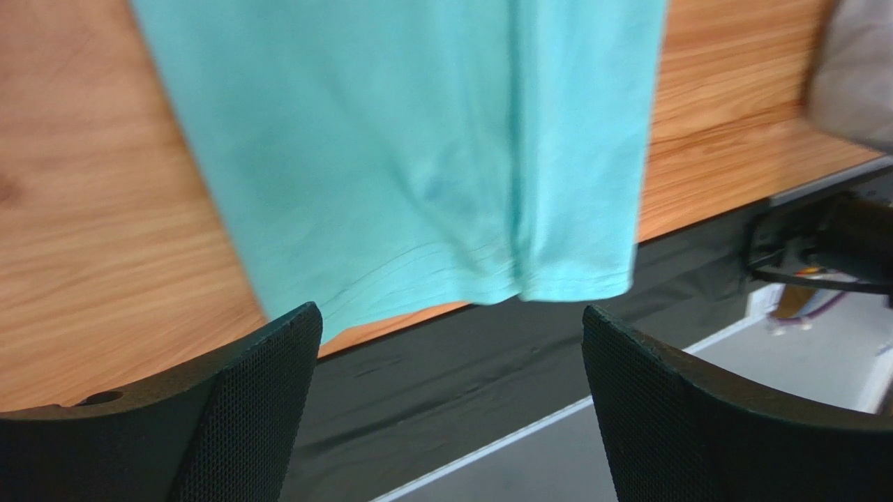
Please report the distance between the fingertips and the cloth near x=416, y=130. [inches] Just the number.
3.9

